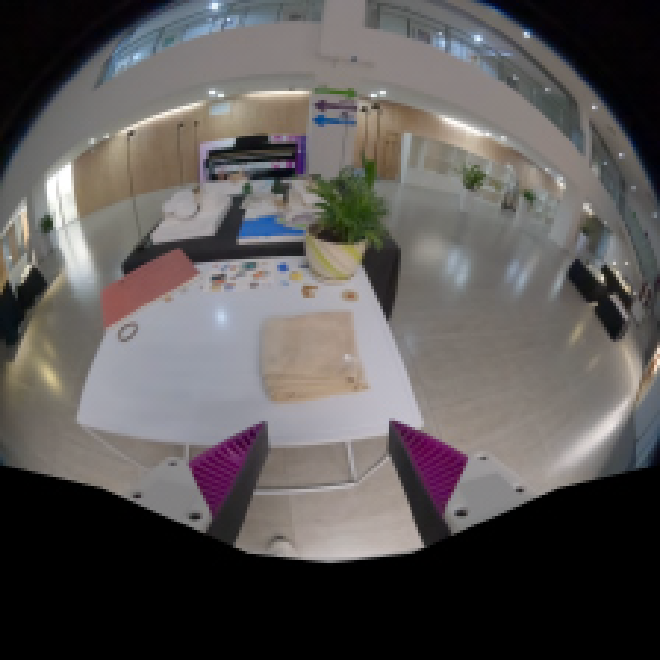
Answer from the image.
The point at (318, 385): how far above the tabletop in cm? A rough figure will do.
2 centimeters
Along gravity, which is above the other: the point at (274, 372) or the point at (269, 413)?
The point at (274, 372)
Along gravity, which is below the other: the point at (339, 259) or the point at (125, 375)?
The point at (125, 375)
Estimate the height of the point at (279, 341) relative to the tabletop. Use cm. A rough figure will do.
2 centimeters
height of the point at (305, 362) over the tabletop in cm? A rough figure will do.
4 centimeters
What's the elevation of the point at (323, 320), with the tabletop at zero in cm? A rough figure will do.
3 centimeters
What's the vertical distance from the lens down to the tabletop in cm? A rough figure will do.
46 centimeters
